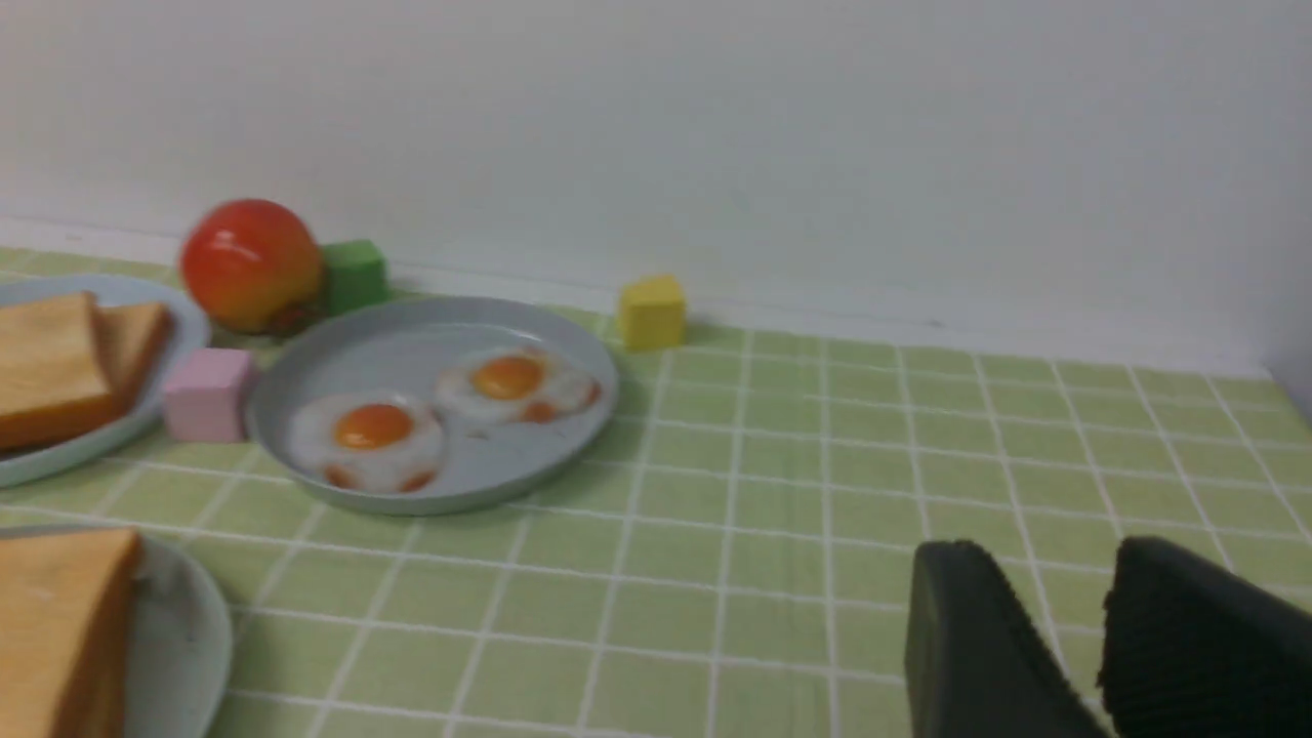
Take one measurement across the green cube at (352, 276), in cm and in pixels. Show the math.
Actual size ≈ 3.4 cm
Endpoints: (327, 280), (385, 272)
Size in pixels = √((385 − 327)² + (280 − 272)²) = 59 px
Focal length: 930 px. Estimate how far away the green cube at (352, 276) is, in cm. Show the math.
Distance from the camera = focal length × actual size ÷ size in pixels = 930 × 3.4 ÷ 59 = 53.6 cm
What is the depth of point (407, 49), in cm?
56.0
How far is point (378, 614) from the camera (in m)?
0.386
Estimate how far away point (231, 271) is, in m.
0.508
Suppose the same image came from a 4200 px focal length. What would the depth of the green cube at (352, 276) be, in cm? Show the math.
Distance from the camera = focal length × actual size ÷ size in pixels = 4200 × 3.4 ÷ 59 = 242.0 cm
